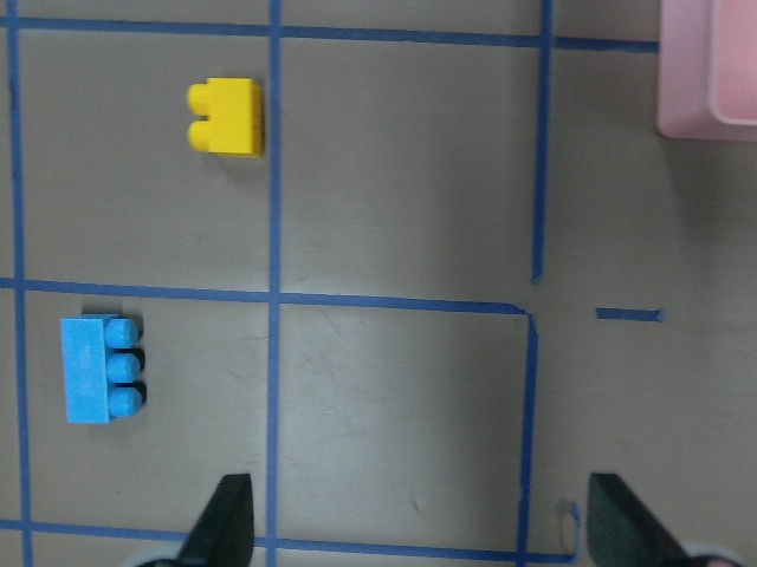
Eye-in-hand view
[request] How far should the fingers shift up or down, in the wrist frame, to be in line with the pink box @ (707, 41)?
[reply] Up by 20.7 cm
[request] How far should the fingers shift up or down, in the wrist frame, to be in line with the yellow block @ (230, 103)?
[reply] Up by 17.7 cm
[request] In which lateral direction, left or right, does the yellow block @ (230, 103) sit relative to the gripper?
[reply] Left
[request] Is the pink box to the gripper's left or to its right?
[reply] Right
[request] Compared with the jaws, is the blue block @ (92, 339) on the left or the right?
[reply] Left
[request] how far do the fingers have to go forward to get to the pink box
[reply] ~26.4 cm
